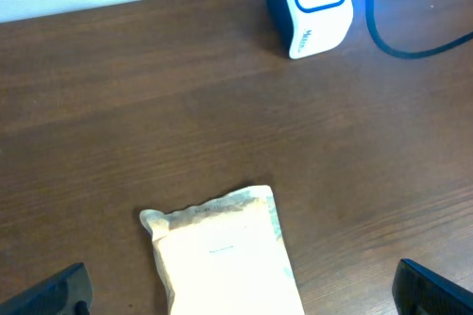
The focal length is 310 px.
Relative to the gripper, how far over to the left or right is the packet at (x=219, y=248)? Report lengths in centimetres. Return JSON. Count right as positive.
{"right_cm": -2.6}
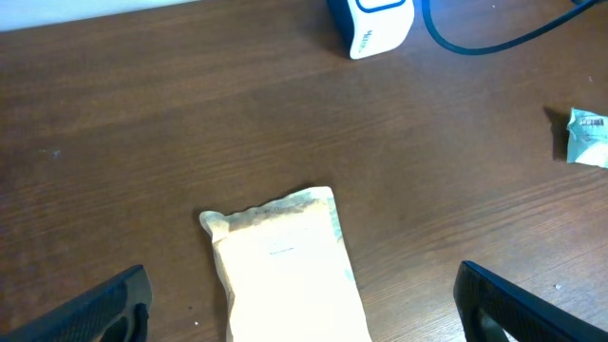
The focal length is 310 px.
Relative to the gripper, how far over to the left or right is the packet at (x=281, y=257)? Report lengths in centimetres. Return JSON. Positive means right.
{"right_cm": -2.4}
